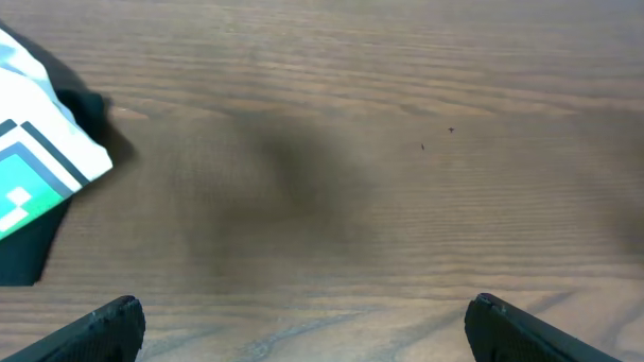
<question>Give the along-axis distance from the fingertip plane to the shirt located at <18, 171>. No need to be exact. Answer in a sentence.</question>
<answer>Moving straight along its axis, the tool tip reaches the level of the shirt located at <18, 171> after 12 cm.</answer>
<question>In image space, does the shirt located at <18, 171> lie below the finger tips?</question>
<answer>No.</answer>
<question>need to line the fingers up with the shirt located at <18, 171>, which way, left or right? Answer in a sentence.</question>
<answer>The shirt located at <18, 171> is positioned to the gripper's left.</answer>
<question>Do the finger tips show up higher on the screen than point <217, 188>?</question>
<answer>No.</answer>
